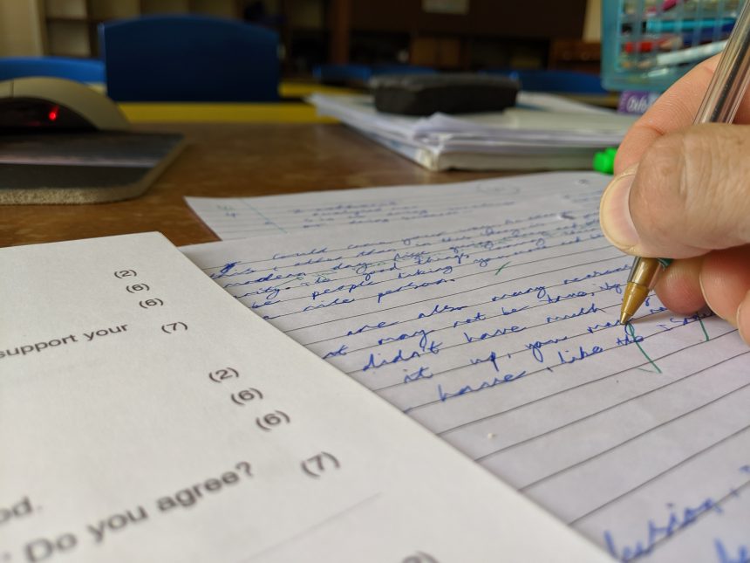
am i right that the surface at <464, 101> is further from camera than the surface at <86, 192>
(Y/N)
Y.
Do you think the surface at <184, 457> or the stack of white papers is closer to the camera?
surface at <184, 457>
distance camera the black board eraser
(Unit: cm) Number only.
75.1
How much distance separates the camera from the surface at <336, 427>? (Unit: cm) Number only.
36.3
